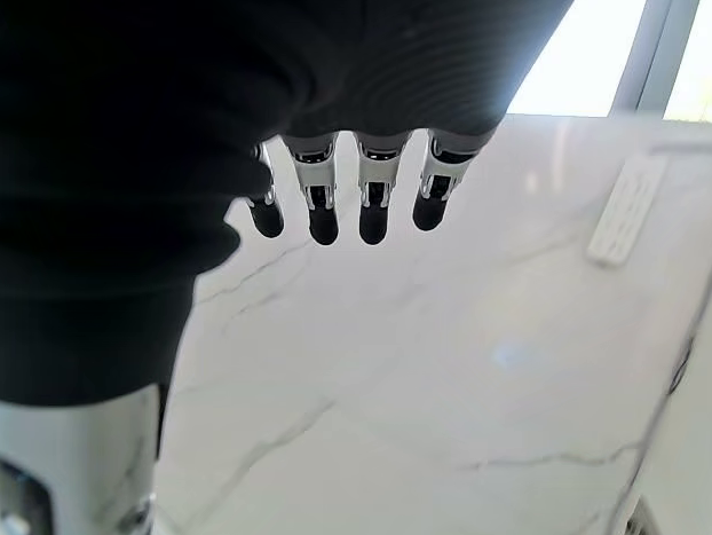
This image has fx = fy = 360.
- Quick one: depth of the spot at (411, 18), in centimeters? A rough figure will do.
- roughly 5 centimetres
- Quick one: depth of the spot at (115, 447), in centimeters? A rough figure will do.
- roughly 6 centimetres
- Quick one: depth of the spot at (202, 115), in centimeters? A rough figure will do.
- roughly 5 centimetres
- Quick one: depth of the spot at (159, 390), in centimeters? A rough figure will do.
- roughly 6 centimetres
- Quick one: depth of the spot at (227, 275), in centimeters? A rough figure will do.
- roughly 121 centimetres
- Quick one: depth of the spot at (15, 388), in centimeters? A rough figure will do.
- roughly 5 centimetres
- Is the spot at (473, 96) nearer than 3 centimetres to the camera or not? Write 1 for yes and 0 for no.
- 0
